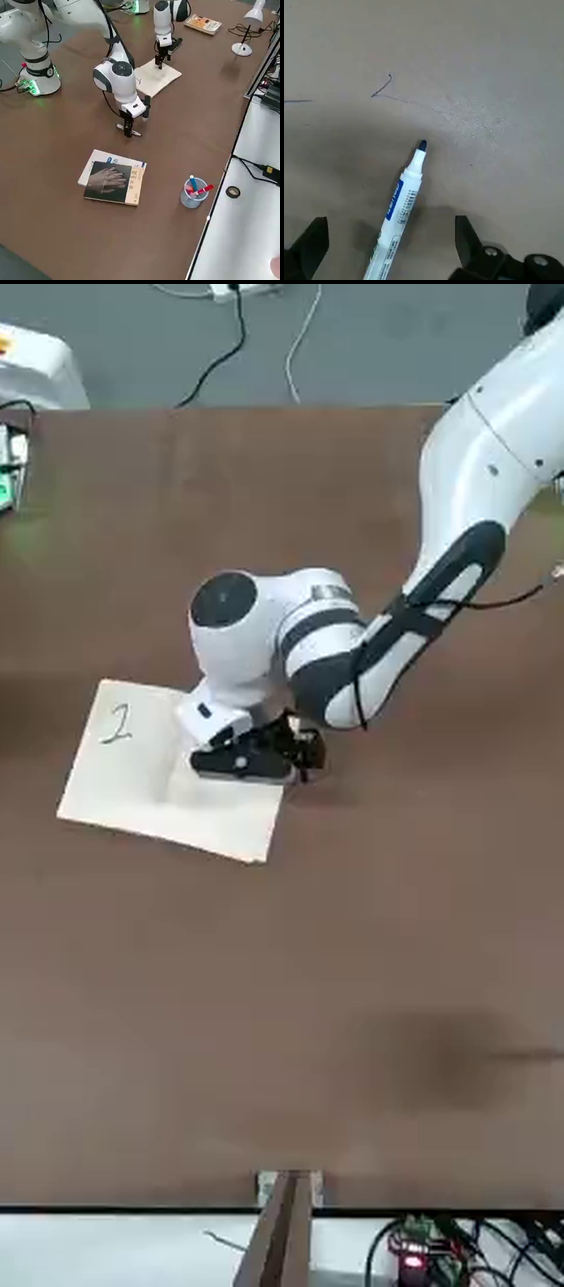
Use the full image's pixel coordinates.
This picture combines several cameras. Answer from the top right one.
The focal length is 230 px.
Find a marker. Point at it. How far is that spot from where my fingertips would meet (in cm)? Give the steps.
Where the fingertips would meet: at (393, 219), depth ≈ 15.6 cm
Marker: at (398, 202), depth ≈ 15.4 cm
Forward = object depth - fingertip depth = 15.4 - 15.6 = -0.2 cm
Right of the fingertips ≈ 0.4 cm
Down from the fingertips ≈ -1.2 cm
Straight-line distance = √(forward² + right² + down²) = √((-0.2)² + 0.4² + (-1.2)²) = 1.3 cm
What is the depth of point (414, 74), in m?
0.161
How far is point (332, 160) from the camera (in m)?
0.165
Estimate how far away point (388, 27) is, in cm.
16.1
